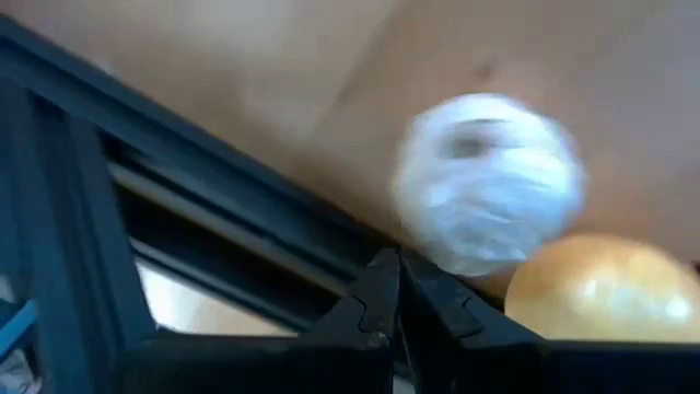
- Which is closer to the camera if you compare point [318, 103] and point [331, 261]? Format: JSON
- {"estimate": "point [318, 103]"}
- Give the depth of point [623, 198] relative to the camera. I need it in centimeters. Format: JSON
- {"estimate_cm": 11.1}
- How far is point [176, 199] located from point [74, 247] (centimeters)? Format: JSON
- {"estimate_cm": 4.0}
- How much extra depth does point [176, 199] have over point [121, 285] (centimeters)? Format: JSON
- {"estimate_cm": 3.8}
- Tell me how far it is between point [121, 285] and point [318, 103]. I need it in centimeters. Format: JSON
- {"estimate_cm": 7.2}
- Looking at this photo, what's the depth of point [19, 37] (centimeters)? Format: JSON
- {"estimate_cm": 10.0}
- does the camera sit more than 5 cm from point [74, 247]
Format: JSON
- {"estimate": true}
